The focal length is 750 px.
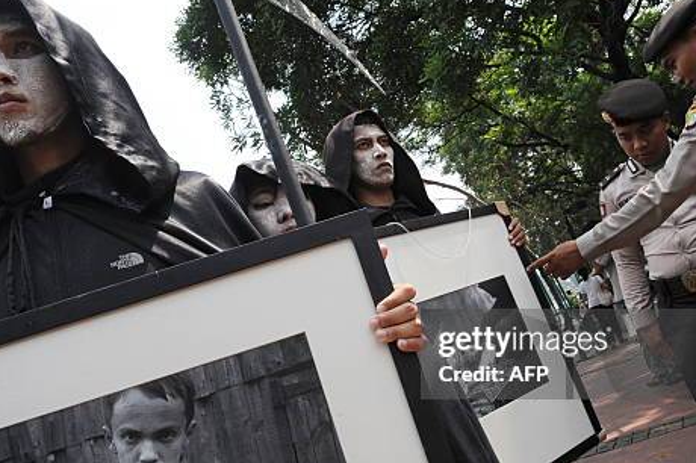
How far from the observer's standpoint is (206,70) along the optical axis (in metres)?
14.1

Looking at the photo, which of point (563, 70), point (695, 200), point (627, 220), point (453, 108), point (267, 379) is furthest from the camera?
point (453, 108)

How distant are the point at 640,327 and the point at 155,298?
8.48 feet

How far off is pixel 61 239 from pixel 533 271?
1.72 metres

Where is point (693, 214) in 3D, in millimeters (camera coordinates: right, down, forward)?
(1369, -68, 2978)

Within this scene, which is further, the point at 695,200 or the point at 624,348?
the point at 624,348

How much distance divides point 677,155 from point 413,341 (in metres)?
1.45

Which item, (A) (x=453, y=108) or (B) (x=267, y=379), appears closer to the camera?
(B) (x=267, y=379)

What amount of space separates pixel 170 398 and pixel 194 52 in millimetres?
13370

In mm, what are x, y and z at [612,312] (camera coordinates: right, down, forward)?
(1652, 507, 4680)

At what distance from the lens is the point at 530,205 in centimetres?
1581

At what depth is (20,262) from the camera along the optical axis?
1.94m

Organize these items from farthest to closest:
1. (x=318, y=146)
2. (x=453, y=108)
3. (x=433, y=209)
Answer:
(x=318, y=146) > (x=453, y=108) > (x=433, y=209)

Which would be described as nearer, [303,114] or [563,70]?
[563,70]

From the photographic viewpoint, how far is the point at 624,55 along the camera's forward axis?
954cm

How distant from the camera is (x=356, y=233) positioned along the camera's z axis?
1378 mm

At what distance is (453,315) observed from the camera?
2372mm

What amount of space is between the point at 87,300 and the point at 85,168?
81 cm

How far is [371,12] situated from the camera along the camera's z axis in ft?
40.0

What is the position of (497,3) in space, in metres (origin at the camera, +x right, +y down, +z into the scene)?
(1.72, -2.62, 8.69)

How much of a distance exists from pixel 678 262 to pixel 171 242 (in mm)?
2041

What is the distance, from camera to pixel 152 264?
1901mm

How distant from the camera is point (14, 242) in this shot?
6.51 feet
